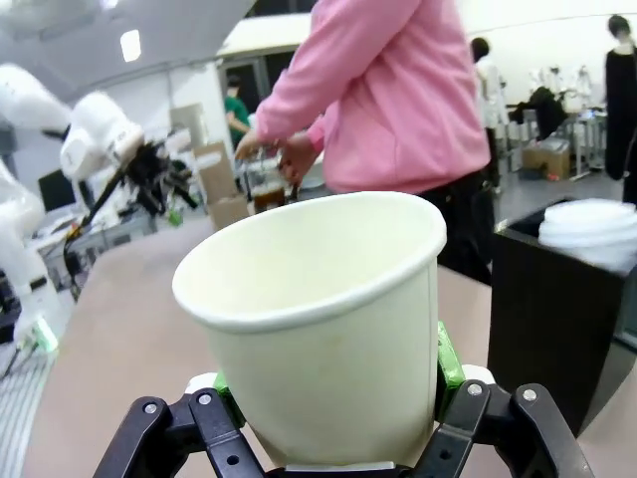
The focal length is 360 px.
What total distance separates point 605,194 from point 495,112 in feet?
5.052

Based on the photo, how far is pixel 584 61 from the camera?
4228mm

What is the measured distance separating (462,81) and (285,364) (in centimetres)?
64.9

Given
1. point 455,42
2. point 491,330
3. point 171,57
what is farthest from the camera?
point 171,57

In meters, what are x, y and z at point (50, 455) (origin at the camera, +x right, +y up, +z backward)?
(-0.292, -0.226, -0.266)

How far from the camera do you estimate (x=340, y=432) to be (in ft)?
0.299

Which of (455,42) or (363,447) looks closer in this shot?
(363,447)

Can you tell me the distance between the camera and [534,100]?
11.777ft

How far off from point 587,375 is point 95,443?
0.443 m

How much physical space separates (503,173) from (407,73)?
446.7cm

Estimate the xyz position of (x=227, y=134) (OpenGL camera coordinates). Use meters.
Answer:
(-1.728, 2.119, -6.492)

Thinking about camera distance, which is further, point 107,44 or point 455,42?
point 107,44

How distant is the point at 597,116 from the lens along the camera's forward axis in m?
3.537

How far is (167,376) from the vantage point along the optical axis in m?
0.387

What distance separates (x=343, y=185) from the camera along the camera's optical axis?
27.04 inches

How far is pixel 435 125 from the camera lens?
0.573m

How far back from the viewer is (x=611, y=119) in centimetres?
197.0

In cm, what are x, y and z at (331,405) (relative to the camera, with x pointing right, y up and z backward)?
(0.3, -4.0, -8.6)

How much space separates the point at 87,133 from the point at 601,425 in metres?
0.888

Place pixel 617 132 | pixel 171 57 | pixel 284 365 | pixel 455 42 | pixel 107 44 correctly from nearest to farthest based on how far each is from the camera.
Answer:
1. pixel 284 365
2. pixel 455 42
3. pixel 617 132
4. pixel 107 44
5. pixel 171 57

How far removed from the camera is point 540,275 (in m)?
0.207

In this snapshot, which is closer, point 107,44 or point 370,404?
point 370,404

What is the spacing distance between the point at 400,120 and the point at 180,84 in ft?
21.429
